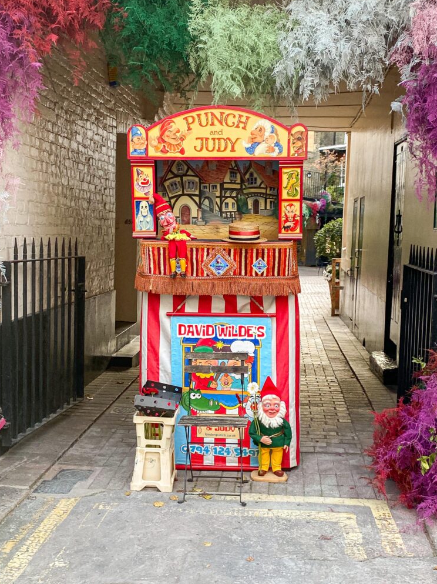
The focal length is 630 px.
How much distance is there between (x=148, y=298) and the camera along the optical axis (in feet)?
18.6

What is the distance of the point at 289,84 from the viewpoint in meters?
5.86

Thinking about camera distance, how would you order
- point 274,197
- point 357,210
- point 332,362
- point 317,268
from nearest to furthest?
1. point 274,197
2. point 332,362
3. point 357,210
4. point 317,268

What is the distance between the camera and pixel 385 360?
9.38 meters

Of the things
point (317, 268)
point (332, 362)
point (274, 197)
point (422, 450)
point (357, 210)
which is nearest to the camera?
point (422, 450)

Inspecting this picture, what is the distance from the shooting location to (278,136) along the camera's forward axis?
520 centimetres

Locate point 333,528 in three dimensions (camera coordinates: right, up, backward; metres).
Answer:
(0.84, -1.72, -4.61)

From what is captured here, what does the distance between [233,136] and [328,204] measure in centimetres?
2660

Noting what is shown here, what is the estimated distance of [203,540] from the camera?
173 inches

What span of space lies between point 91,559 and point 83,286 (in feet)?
13.0

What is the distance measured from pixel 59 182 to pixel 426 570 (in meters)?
5.68

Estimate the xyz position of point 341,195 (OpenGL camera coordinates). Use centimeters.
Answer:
(622, 487, -3206)

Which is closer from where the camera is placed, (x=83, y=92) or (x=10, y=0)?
(x=10, y=0)

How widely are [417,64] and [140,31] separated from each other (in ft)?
8.10

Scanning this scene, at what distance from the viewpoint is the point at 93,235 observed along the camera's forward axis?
9.00 meters

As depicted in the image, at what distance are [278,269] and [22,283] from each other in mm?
2713

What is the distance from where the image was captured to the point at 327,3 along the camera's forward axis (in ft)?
17.6

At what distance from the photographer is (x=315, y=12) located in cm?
536

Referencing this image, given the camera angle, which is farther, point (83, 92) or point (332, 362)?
point (332, 362)

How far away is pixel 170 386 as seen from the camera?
5.40m

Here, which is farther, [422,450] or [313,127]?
[313,127]

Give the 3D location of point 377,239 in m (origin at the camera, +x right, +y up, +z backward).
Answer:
(2.73, 0.90, -10.88)

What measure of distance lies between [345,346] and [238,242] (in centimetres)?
722
